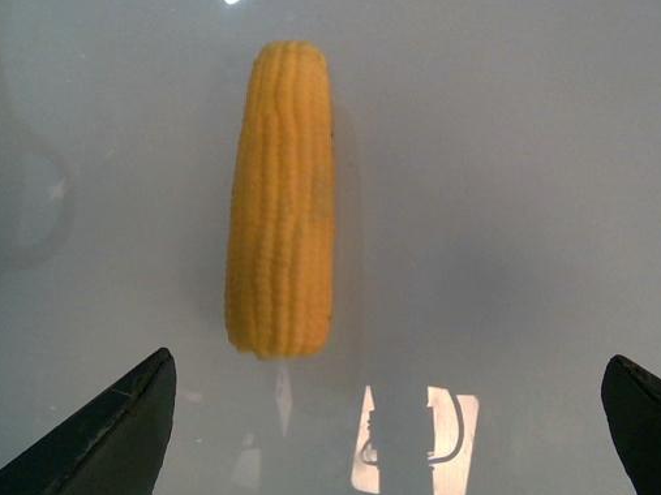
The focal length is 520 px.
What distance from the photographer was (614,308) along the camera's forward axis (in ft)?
0.848

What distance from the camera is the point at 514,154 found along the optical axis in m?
0.275

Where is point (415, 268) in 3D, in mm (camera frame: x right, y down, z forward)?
(45, 11, 271)

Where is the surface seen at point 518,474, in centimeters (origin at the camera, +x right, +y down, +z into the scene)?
(9.4, 11.4, 25.4)

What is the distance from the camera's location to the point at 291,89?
0.243m

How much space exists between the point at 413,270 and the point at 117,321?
16.3cm

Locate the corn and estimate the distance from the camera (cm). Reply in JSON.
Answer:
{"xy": [282, 197], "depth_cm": 23.3}

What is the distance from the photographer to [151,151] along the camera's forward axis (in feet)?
0.972

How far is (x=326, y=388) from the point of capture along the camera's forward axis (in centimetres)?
26.8

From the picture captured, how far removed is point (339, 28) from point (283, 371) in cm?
19.2

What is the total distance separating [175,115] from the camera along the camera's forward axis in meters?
0.297

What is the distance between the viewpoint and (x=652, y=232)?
262 millimetres

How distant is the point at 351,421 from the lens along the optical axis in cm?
26.5

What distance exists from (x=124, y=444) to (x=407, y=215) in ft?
0.699

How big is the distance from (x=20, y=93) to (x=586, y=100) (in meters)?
0.323
